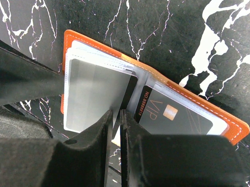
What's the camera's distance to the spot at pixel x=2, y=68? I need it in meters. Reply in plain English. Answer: About 0.127 m from the camera.
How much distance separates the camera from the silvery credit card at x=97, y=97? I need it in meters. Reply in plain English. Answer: Close to 0.142 m.
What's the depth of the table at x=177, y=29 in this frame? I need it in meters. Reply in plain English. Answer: The camera is 0.103 m from the table at x=177, y=29.
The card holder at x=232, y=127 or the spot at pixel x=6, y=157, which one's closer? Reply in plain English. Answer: That's the spot at pixel x=6, y=157.
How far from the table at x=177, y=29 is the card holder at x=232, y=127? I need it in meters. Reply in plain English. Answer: About 0.079 m.
